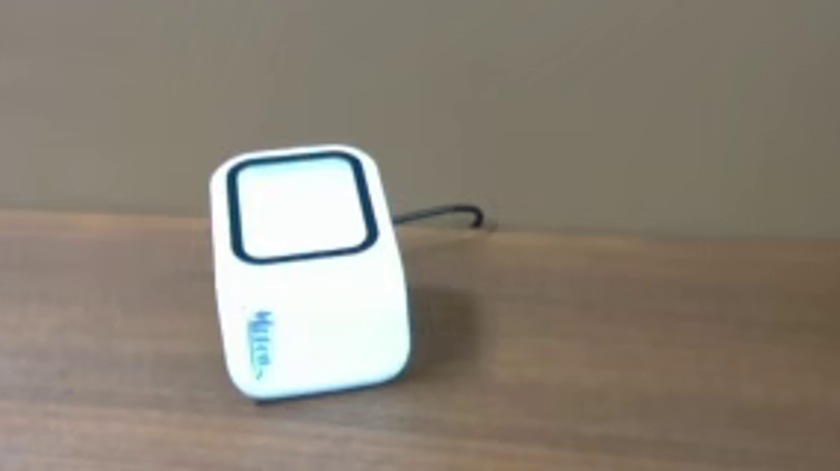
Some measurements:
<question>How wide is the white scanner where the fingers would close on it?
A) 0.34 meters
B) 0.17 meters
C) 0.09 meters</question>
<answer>C)</answer>
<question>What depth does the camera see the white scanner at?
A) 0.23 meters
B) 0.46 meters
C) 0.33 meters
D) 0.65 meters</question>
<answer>B)</answer>
